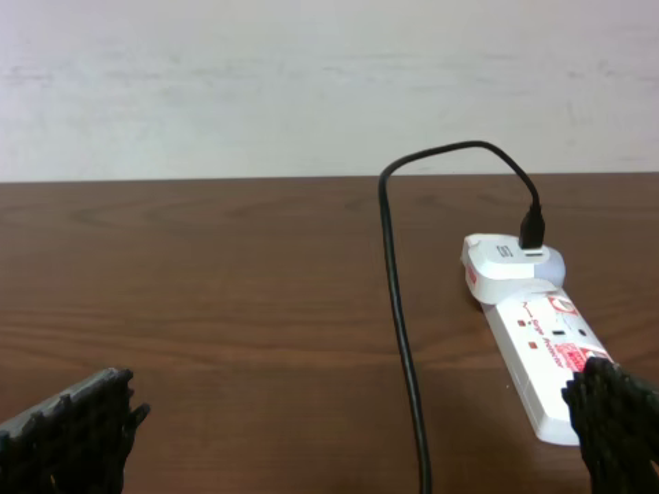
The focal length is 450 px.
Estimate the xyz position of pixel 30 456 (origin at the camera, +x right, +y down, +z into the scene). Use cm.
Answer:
(-4.5, 3.2, 6.8)

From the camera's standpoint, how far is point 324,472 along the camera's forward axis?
0.252 m

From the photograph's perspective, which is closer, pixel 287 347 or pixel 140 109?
pixel 287 347

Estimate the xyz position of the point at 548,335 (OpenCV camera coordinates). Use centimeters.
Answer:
(15.1, 6.1, 30.1)

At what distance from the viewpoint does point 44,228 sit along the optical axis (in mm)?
528

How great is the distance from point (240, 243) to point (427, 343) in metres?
0.231

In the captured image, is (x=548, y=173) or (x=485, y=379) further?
(x=548, y=173)

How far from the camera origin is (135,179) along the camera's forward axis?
0.629 m

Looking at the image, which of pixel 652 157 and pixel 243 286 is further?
pixel 652 157

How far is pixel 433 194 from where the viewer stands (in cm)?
55.1

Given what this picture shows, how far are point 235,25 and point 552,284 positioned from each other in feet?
1.464

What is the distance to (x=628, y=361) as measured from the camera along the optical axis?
0.309 m

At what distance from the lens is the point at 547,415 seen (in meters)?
0.253

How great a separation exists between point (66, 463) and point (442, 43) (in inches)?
22.13

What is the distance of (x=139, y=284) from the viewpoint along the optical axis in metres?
0.419

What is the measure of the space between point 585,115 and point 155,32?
1.792ft

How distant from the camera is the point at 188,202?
567 mm

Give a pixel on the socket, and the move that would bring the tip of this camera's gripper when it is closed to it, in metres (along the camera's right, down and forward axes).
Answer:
(544,349), offset (0.141, 0.034, 0.198)
